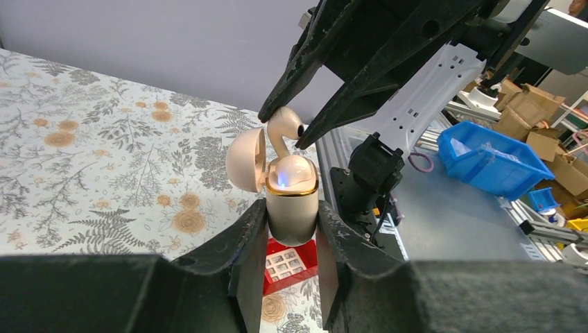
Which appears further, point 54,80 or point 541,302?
point 54,80

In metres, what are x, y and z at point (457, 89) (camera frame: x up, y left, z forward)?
(0.124, -0.253, 0.461)

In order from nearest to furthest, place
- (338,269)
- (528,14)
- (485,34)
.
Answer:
(338,269) < (528,14) < (485,34)

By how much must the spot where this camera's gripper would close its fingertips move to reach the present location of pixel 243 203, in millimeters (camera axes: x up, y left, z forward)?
(-39, 87, 358)

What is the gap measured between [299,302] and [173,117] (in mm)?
451

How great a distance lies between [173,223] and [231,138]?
0.825 ft

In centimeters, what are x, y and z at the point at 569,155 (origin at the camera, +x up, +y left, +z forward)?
(13.0, -255.6, 274.9)

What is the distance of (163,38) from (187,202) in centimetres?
41.0

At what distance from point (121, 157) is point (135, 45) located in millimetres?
313

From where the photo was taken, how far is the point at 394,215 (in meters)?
0.60

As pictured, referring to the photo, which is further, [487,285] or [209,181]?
[209,181]

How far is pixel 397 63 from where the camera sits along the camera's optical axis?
14.0 centimetres

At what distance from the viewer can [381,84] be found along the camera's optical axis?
0.548 ft

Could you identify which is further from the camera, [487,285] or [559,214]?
[559,214]

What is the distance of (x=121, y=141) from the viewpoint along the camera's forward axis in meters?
0.53

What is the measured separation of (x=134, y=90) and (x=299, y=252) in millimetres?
509

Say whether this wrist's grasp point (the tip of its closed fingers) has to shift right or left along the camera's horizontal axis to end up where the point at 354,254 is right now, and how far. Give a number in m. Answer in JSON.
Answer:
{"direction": "right", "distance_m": 0.018}

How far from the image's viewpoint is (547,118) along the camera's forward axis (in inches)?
108.63

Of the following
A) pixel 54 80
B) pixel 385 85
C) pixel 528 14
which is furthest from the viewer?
pixel 54 80

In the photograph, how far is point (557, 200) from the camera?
2619 millimetres

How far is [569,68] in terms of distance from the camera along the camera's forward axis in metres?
0.84

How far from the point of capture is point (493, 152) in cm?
72.7

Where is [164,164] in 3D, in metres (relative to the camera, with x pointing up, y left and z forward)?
(0.009, 0.228, 0.517)

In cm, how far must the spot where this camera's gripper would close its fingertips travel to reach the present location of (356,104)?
7.6

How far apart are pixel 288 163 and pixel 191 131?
53.4cm

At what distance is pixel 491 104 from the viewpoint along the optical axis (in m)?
1.30

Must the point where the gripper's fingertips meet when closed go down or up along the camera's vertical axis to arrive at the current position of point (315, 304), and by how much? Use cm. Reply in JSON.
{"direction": "down", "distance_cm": 16.8}
